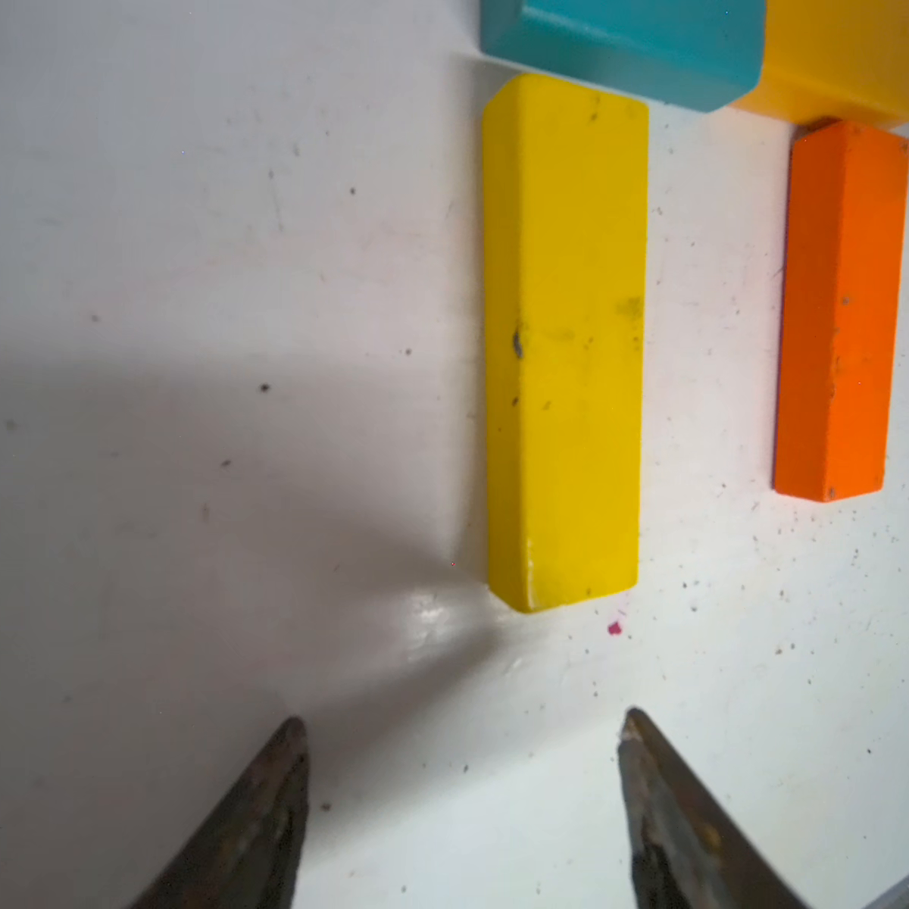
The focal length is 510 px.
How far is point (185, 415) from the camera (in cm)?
8.2
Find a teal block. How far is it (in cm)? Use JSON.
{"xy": [681, 51], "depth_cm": 9.8}
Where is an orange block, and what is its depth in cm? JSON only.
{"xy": [848, 162], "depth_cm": 12.3}
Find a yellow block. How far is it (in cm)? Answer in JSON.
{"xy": [564, 137], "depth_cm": 8.9}
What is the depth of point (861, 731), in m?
0.180
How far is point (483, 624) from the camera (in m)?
0.111
